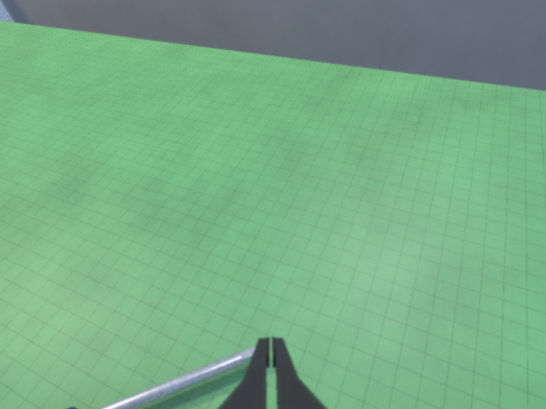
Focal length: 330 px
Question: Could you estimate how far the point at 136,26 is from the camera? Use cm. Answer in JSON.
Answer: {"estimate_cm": 63.6}

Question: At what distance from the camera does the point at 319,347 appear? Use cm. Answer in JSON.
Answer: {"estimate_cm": 16.0}

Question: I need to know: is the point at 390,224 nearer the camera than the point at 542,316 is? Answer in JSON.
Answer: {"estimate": false}

